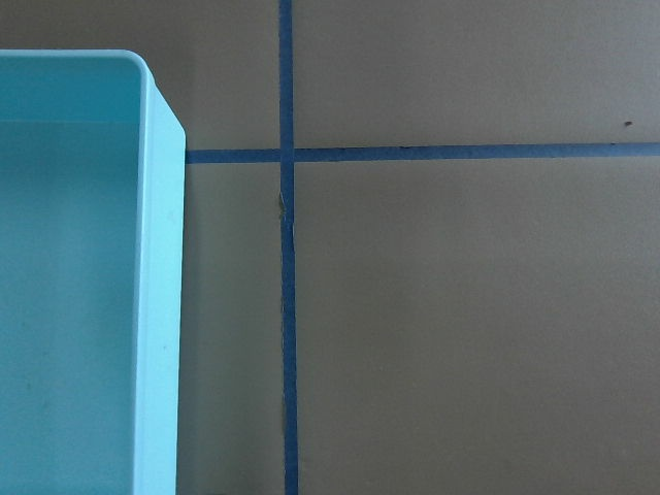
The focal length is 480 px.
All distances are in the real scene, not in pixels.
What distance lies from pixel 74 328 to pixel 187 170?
0.470ft

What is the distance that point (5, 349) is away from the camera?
1.150ft

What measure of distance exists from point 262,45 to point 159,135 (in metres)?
0.130

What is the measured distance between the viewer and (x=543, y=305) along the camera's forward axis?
0.364 m

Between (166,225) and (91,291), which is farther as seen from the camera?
(91,291)

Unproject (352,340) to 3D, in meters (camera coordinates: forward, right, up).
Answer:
(0.360, 0.016, -0.072)

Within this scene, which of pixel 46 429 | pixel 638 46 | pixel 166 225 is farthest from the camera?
pixel 638 46

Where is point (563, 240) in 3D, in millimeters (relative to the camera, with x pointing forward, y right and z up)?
(366, 178, 4)

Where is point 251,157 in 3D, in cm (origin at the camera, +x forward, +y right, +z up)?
(36.4, -6.1, 6.8)

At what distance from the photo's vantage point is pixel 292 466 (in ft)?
1.166

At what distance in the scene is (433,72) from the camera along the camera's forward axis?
0.369 metres

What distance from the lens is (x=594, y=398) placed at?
36.2cm

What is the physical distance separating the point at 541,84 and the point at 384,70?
0.123m

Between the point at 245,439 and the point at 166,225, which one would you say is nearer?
the point at 166,225

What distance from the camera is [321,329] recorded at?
360mm

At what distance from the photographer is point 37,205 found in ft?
1.166

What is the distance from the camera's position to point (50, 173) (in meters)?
0.356

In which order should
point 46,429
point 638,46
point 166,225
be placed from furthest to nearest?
point 638,46, point 46,429, point 166,225

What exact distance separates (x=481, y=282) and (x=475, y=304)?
0.018 meters

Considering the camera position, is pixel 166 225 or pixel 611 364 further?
pixel 611 364

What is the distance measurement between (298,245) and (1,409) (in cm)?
24.9

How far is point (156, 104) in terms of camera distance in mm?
280

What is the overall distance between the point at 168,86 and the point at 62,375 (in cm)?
23.1
